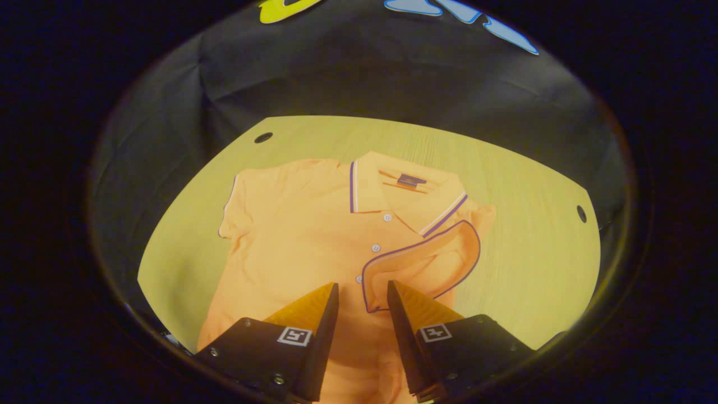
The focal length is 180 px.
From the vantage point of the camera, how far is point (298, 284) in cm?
15.8

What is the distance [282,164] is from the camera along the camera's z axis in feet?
1.000

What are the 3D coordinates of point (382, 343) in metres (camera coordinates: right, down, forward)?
(0.021, 0.143, 0.120)

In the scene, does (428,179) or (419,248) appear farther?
(428,179)

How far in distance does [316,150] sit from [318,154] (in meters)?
0.015

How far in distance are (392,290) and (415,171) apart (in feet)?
0.668

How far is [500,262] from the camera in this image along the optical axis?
0.161 meters

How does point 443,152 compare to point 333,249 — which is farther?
point 443,152

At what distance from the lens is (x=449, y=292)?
14.7 centimetres

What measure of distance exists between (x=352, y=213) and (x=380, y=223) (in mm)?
36

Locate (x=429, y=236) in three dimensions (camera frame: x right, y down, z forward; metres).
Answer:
(0.085, 0.041, 0.204)

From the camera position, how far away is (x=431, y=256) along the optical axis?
0.169 metres

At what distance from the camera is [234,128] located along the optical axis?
57.9 cm

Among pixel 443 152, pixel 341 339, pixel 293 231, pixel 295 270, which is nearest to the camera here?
pixel 341 339

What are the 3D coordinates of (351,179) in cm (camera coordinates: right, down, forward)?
(-1.1, -4.4, 25.6)

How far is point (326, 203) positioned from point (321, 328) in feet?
0.573

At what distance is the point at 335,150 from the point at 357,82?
0.216 m

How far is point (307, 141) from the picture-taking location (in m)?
0.355

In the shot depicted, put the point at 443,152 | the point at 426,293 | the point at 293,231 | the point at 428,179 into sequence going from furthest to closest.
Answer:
1. the point at 443,152
2. the point at 428,179
3. the point at 293,231
4. the point at 426,293

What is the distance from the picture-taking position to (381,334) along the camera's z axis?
0.416 ft

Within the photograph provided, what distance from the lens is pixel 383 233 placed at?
8.02 inches

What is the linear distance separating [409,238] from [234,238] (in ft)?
0.746

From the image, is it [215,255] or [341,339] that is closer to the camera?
[341,339]
